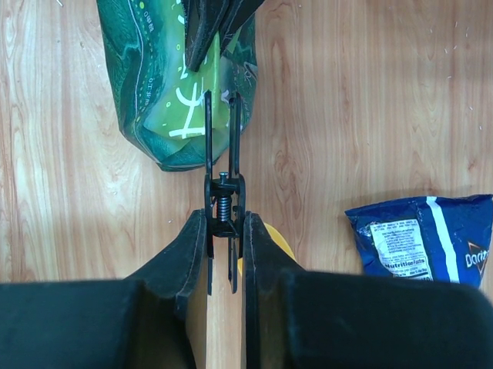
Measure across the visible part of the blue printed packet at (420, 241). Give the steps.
True span ≈ 15.9 cm
Edges: (355, 241), (490, 241)
Apparent span = 490 − 355 = 135 px
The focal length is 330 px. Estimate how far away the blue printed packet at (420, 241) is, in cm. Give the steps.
Depth = focal length × true span ÷ apparent span = 330 × 15.9 ÷ 135 = 38.9 cm
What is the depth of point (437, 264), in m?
0.354
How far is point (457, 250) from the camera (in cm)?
35.9
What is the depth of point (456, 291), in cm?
3.3
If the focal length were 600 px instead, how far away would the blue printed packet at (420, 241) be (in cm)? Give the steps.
Depth = focal length × true span ÷ apparent span = 600 × 15.9 ÷ 135 = 70.7 cm
